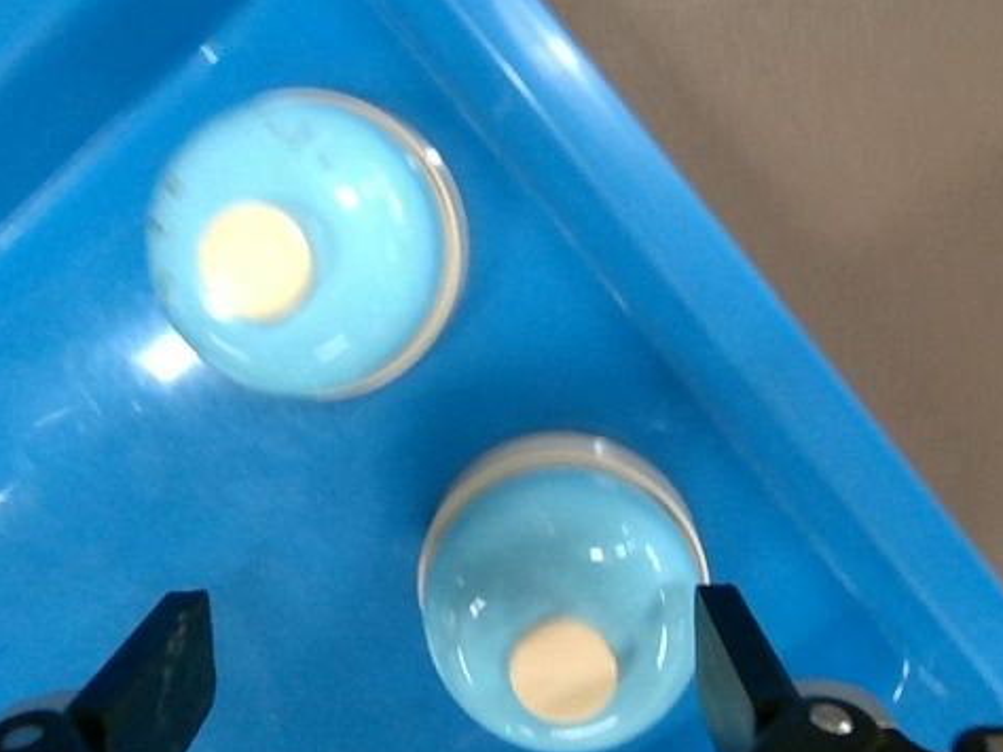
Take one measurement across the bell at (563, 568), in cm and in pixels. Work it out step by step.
True size ≈ 6.4 cm
Edges: (536, 748), (584, 436)
Apparent size = √((584 − 536)² + (748 − 436)²) = 316 px
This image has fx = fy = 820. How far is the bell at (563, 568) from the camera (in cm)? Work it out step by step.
Depth = focal length × true size ÷ apparent size = 820 × 6.4 ÷ 316 = 16.6 cm
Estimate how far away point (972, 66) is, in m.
0.17
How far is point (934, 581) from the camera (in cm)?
15.8
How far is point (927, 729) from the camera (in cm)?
17.6
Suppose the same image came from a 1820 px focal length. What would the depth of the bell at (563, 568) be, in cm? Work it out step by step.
Depth = focal length × true size ÷ apparent size = 1820 × 6.4 ÷ 316 = 36.9 cm
